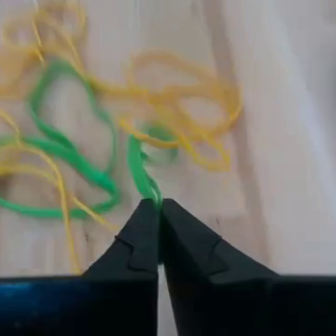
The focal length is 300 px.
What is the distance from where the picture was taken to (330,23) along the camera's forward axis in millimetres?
220

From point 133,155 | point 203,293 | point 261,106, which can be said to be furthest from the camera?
point 261,106

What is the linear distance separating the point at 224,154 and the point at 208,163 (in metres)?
0.011

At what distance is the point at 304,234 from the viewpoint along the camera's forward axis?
15.0 cm

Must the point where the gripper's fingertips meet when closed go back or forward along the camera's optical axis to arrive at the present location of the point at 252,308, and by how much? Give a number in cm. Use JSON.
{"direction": "back", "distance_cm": 6.5}

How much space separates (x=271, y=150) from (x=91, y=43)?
0.122 metres

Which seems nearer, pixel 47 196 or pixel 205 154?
pixel 47 196

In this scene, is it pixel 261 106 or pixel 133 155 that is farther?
pixel 261 106

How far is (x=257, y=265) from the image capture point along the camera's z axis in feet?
0.220

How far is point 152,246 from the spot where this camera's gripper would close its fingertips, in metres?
0.038

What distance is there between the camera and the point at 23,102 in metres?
0.158

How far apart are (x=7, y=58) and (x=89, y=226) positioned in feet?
0.372

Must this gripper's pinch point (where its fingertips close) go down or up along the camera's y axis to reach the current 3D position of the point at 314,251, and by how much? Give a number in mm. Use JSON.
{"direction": "down", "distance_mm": 20}

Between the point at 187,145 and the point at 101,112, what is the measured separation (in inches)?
1.94

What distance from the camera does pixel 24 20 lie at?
0.183 metres

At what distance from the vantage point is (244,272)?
6.3cm

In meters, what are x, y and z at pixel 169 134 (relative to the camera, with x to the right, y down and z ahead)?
(0.000, -0.018, 0.162)

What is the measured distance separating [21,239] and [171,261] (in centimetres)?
7.7

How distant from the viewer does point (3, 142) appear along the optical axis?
146 mm

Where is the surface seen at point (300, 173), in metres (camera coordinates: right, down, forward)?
(0.068, 0.003, 0.165)

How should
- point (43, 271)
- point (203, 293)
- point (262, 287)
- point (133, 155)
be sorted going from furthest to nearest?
point (133, 155) → point (43, 271) → point (203, 293) → point (262, 287)

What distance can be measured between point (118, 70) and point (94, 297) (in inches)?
6.34

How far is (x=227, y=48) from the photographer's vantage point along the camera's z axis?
196mm

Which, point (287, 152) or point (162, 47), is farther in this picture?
point (162, 47)

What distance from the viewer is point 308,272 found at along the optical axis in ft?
0.469

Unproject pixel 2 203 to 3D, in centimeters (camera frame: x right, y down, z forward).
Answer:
(-7.6, 1.7, 13.2)

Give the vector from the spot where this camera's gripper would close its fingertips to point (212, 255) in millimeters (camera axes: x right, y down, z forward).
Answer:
(12, 1, -40)
